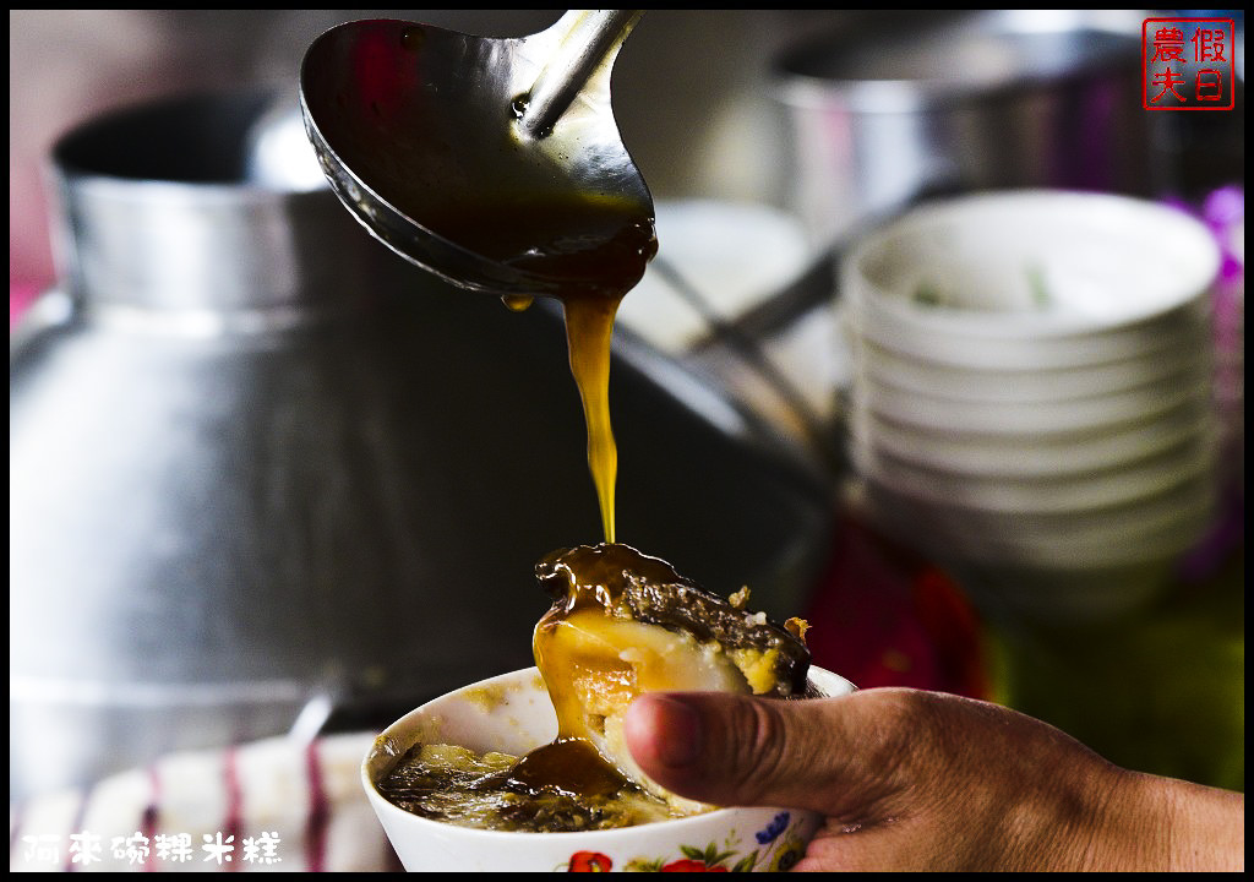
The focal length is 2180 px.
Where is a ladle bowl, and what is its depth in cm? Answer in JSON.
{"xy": [484, 151], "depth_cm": 58.0}
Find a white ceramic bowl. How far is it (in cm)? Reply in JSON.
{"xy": [625, 848], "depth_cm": 50.1}
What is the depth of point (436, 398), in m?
0.739
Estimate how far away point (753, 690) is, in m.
0.526
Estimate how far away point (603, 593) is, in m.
0.526
